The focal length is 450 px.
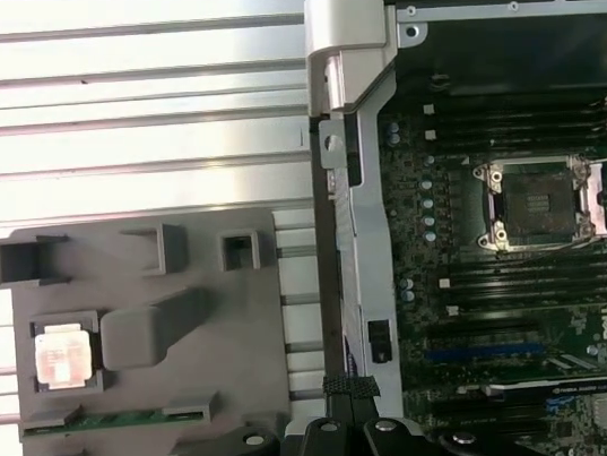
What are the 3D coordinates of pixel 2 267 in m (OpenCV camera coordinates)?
(-0.222, 0.029, 0.338)

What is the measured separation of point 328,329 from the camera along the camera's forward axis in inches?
14.10

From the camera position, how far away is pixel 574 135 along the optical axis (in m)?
0.353

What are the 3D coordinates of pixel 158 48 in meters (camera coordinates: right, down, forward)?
(-0.123, -0.153, 0.383)

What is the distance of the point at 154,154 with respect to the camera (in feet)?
1.248

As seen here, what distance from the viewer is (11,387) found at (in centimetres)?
37.7

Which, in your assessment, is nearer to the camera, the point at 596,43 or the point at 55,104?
the point at 596,43

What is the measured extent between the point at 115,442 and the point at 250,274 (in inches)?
6.86

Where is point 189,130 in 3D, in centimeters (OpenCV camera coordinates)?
(-9.6, -8.2, 38.1)

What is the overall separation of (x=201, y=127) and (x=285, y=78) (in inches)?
3.23

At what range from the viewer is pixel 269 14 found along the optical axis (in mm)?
381

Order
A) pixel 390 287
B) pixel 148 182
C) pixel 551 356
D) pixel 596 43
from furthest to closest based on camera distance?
pixel 148 182, pixel 551 356, pixel 596 43, pixel 390 287

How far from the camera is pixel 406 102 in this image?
1.170 feet

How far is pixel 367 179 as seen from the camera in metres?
0.222

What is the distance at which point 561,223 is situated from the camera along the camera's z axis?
0.350 m

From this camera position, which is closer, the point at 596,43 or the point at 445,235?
the point at 596,43

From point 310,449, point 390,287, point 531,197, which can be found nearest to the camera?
point 310,449

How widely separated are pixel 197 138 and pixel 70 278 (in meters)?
0.155

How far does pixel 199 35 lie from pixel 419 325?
11.95 inches

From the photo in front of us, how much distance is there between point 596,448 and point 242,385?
291mm

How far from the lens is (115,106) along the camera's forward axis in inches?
15.07

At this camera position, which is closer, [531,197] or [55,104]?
[531,197]

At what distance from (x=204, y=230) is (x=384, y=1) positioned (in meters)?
0.231
